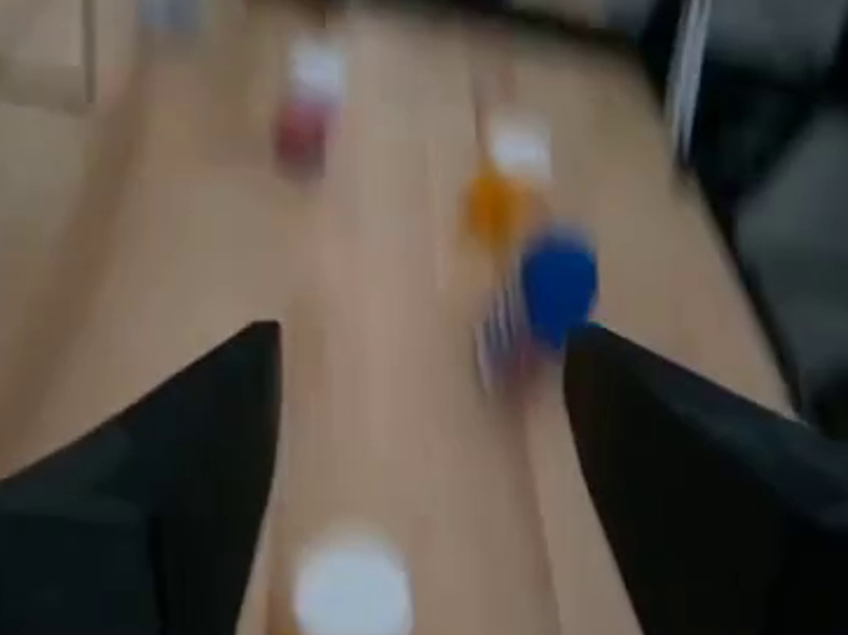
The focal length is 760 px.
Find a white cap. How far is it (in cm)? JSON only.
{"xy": [354, 612], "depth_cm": 26.8}
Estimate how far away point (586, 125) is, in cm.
64.1
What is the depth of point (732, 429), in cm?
7.3
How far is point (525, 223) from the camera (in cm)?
53.5
